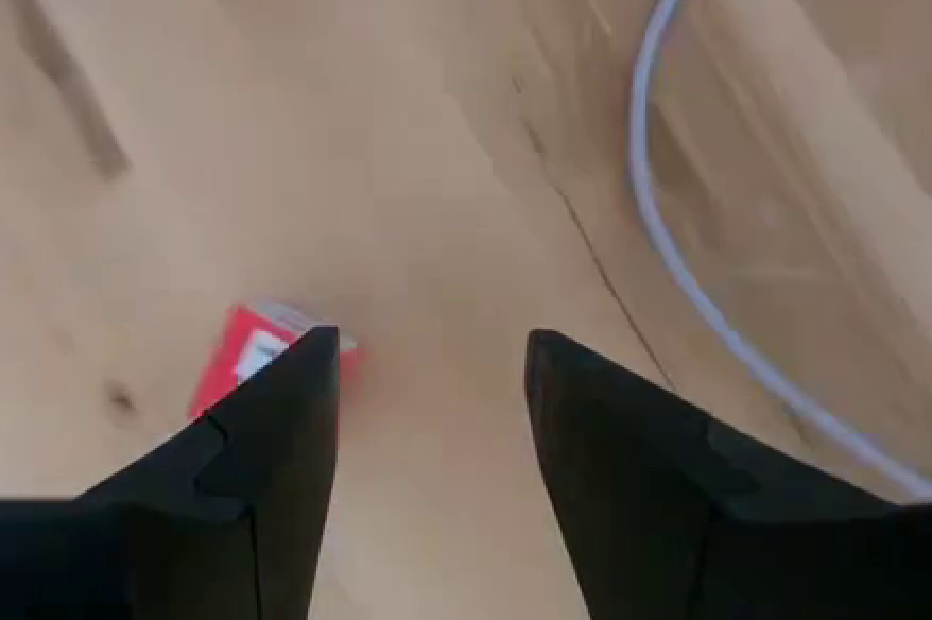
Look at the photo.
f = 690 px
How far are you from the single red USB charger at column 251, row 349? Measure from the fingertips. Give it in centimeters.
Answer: Distance from the claw tips to the single red USB charger at column 251, row 349 is estimated at 8.1 centimetres.
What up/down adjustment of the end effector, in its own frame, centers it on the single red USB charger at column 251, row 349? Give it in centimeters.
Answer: The up/down offset of the single red USB charger at column 251, row 349 from the tool axis, in the gripper's frame, is 3.0 centimetres down.
